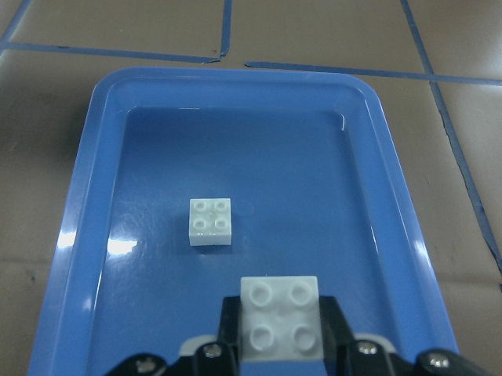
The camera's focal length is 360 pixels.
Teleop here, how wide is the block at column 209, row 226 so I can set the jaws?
3.1 cm
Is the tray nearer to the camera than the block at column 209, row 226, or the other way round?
the block
